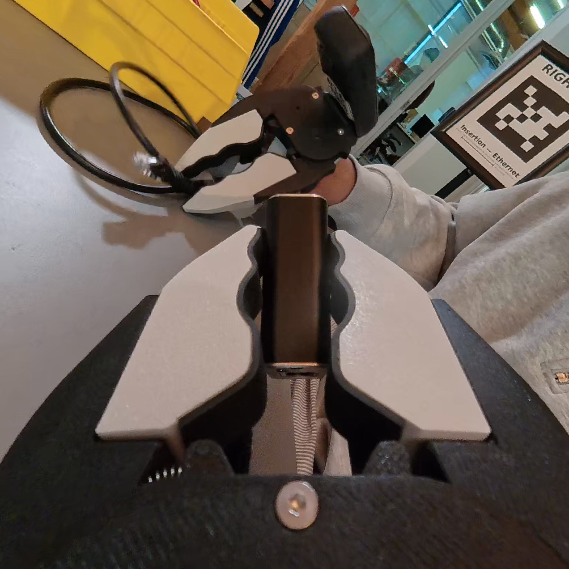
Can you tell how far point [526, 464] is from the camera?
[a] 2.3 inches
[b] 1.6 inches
a

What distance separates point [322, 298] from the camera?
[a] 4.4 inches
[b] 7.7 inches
a

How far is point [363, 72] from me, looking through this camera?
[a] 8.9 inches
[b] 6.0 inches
a

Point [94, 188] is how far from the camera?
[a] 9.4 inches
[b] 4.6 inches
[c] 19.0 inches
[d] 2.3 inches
a

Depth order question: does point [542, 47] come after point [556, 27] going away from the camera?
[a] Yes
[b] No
b

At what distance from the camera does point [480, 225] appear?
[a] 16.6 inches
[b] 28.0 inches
a

